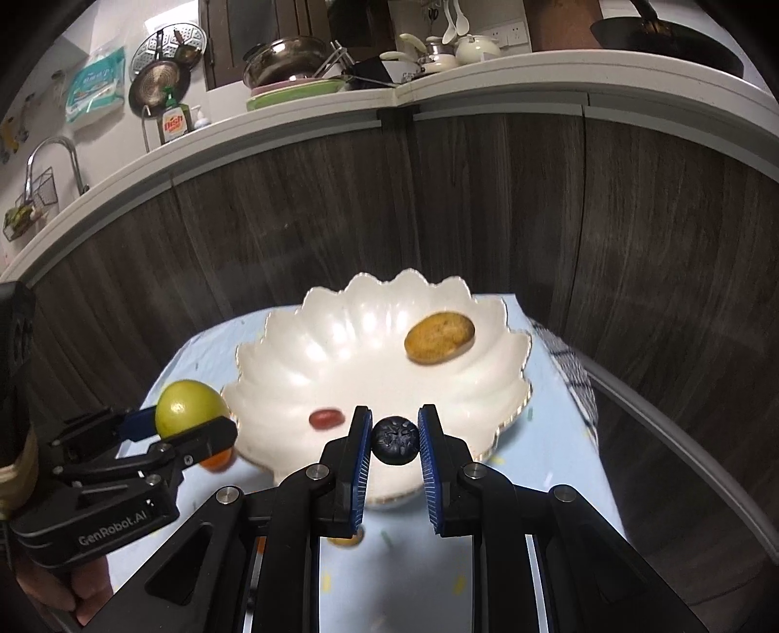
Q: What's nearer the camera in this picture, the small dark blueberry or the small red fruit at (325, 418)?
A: the small dark blueberry
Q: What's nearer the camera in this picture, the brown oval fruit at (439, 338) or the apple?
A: the apple
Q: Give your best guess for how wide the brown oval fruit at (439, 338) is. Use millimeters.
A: roughly 52 mm
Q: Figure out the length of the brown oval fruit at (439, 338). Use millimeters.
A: roughly 77 mm
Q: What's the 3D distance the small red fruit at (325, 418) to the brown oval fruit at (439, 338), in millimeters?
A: roughly 138 mm
